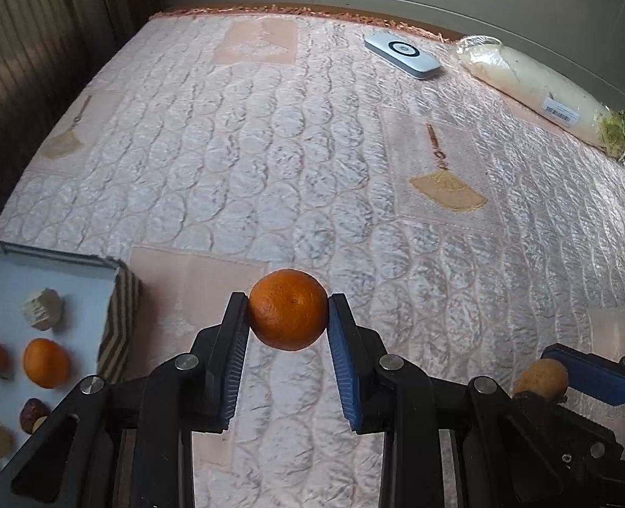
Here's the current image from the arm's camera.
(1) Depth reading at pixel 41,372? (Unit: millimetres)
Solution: About 133mm.
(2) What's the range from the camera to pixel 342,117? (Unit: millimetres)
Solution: I'd say 283mm.
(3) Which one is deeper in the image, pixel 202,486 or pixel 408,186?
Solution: I'd go with pixel 408,186.
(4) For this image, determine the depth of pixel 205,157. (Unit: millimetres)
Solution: Its depth is about 249mm.
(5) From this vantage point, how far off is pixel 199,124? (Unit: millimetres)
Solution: The camera is 266mm from pixel 199,124.
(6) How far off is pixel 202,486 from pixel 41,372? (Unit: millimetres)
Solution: Roughly 121mm.
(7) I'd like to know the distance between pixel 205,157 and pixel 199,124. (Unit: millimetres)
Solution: Somewhere around 45mm.
